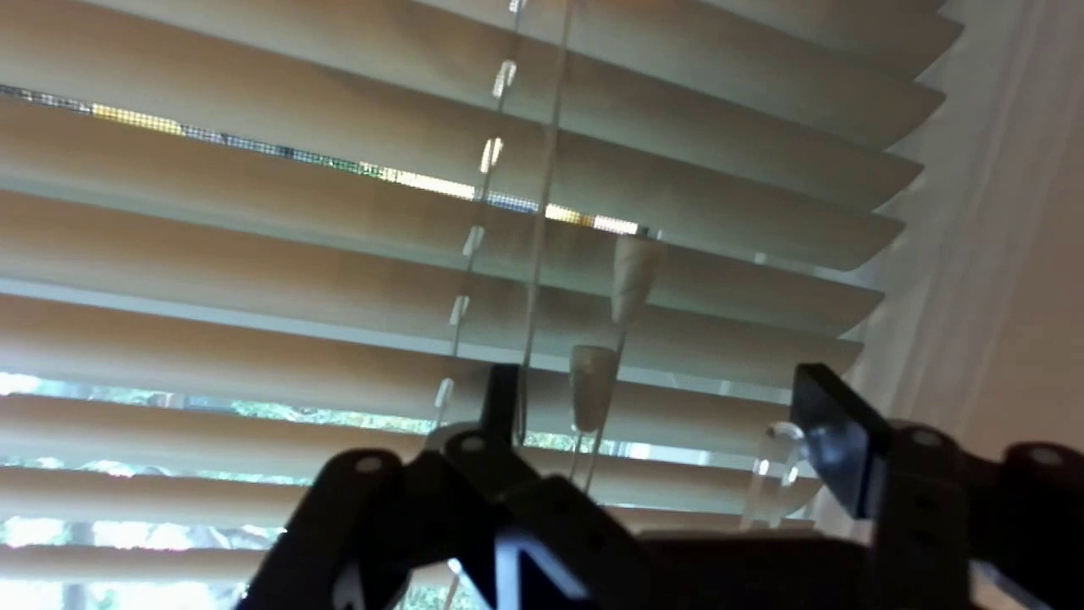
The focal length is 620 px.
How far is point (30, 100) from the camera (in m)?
0.13
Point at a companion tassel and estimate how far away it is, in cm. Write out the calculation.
Position in the image: (636, 275)
Opposite edges: (631, 318), (640, 237)
Size in the image = √((640 − 631)² + (318 − 237)²) = 81 px
Physical size ≈ 2.2 cm
Depth = focal length × physical size / size in the image = 620 × 2.2 / 81 = 16.8 cm
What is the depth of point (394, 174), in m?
0.15
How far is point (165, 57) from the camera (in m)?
0.13
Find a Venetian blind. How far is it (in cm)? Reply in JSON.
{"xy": [212, 246], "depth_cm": 14.3}
